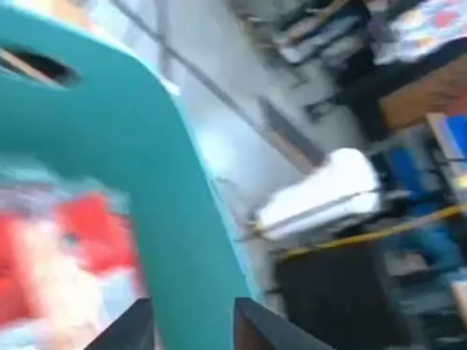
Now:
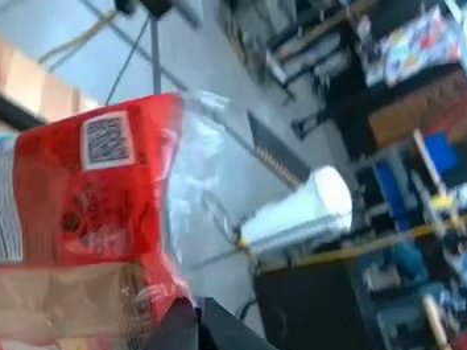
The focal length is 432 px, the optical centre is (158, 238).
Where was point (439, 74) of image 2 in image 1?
[455, 54]
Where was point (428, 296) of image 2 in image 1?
[456, 281]
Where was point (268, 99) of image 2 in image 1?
[279, 83]
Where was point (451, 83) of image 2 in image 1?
[466, 63]
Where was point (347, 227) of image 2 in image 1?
[368, 210]
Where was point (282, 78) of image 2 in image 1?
[293, 61]
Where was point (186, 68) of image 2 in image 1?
[197, 49]
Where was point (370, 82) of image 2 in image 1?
[382, 64]
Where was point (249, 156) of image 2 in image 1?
[263, 141]
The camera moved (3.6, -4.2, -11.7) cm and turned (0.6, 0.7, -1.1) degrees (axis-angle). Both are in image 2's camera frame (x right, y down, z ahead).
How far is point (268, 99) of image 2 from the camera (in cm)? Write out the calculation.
Same point in image 1: (279, 83)
Lens distortion: small
With the camera's turn undone = (279, 83) rotated by (-0.6, -0.7, 1.1) degrees = (276, 91)
Disparity in x = 276 − 268 = 8 px, too small to triangulate
Estimated depth ≈ 418.4 cm
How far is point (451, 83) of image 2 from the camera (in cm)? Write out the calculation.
Same point in image 1: (466, 63)
Lens distortion: small
With the camera's turn undone = (466, 63) rotated by (-0.6, -0.7, 1.1) degrees = (460, 76)
Disparity in x = 460 − 451 = 9 px, too small to triangulate
Estimated depth ≈ 423.4 cm
